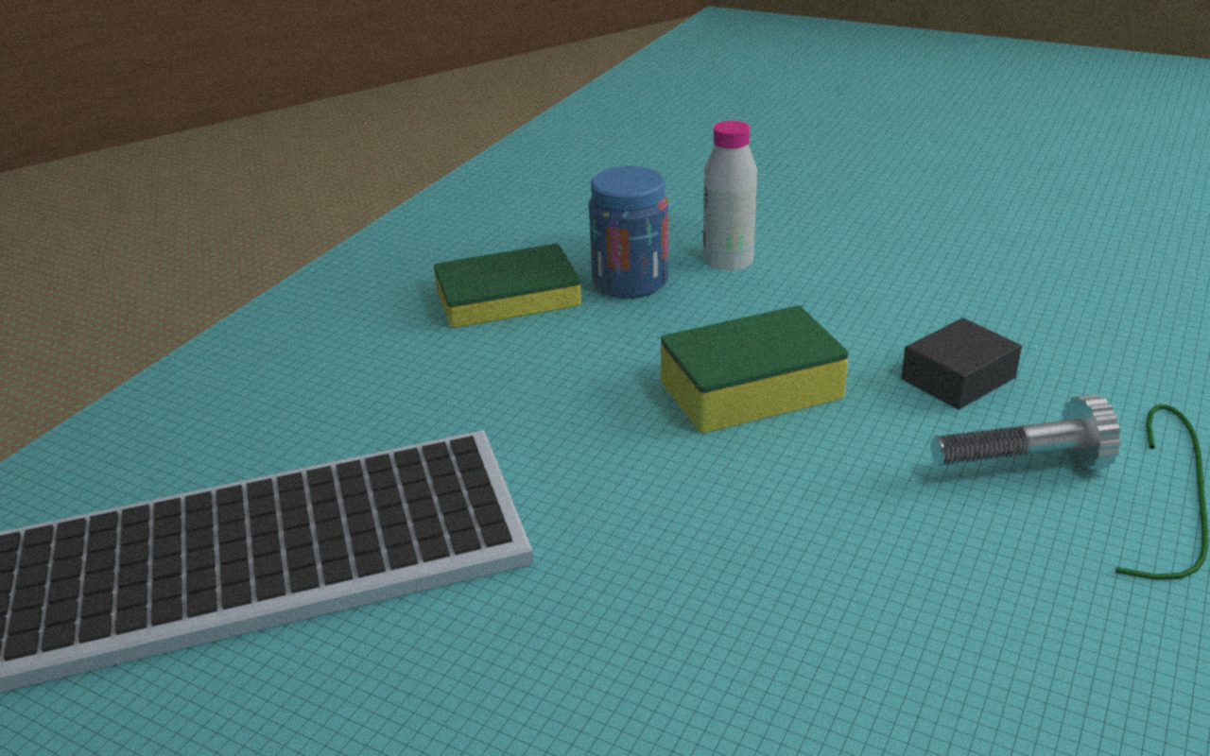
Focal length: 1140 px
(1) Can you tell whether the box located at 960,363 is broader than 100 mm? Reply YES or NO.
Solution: NO
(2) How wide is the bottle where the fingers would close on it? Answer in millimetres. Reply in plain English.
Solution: Close to 44 mm.
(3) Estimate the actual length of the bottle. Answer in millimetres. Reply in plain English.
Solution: I'd say 127 mm.
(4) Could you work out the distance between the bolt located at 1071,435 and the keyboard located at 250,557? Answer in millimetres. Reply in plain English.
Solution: I'd say 514 mm.
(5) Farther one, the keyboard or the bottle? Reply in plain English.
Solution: The bottle is further.
